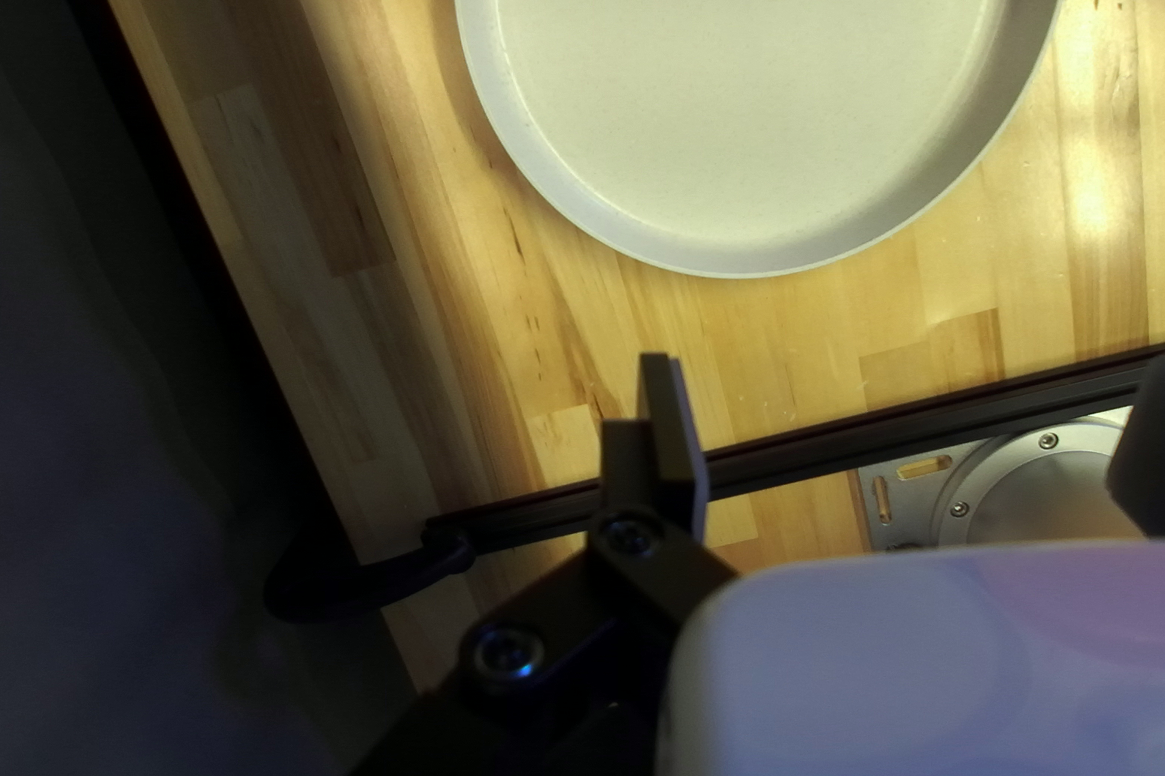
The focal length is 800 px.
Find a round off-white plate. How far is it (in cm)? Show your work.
Location: (744, 109)
Endpoints: (490, 120), (1005, 120)
Span in pixels = 1005 - 490 = 515 px
Physical span ≈ 22.4 cm
Depth = focal length × physical span / span in pixels = 800 × 22.4 / 515 = 34.8 cm
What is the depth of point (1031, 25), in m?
0.335
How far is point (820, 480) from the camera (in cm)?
43.3
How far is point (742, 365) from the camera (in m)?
0.410
